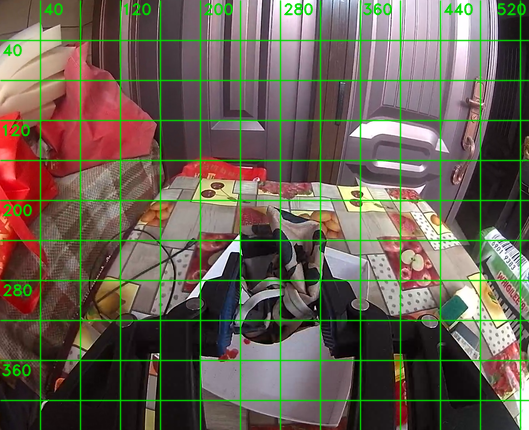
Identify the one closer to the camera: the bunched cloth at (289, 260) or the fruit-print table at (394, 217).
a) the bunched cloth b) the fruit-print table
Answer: a
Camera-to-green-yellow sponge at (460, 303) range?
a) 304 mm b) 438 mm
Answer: a
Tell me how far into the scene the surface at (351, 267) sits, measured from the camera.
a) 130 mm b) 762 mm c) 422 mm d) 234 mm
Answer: c
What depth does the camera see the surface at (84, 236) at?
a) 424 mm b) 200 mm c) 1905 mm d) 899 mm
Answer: a
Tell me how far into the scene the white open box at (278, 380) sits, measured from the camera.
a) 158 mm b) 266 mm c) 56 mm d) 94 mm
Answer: b
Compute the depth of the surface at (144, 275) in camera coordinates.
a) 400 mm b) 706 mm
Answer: a
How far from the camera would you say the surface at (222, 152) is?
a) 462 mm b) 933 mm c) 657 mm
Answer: b
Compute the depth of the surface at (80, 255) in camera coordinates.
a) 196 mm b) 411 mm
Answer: b
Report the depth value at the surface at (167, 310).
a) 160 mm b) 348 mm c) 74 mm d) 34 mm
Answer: b
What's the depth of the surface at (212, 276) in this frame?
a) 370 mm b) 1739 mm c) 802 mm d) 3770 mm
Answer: a
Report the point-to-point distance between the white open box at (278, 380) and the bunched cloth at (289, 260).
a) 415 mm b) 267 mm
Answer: b
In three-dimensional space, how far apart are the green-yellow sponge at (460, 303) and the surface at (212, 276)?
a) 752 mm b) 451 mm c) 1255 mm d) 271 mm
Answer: b
